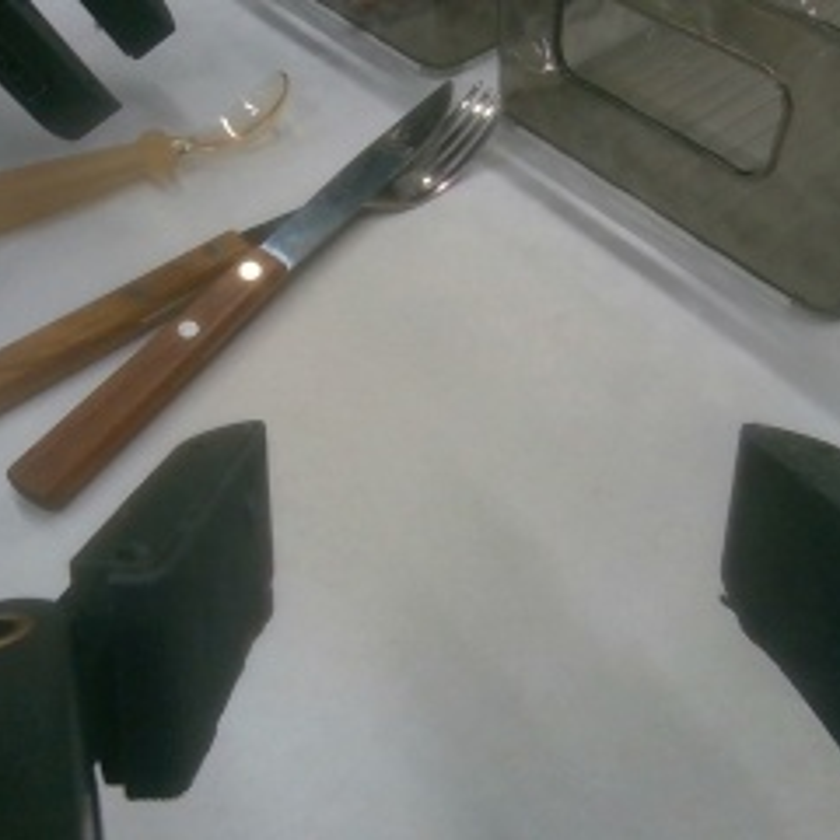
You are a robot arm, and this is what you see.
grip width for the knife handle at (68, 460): 0.016 meters
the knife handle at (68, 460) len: 0.096 meters
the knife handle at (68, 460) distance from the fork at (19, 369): 0.040 meters
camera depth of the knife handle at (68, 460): 0.197 meters
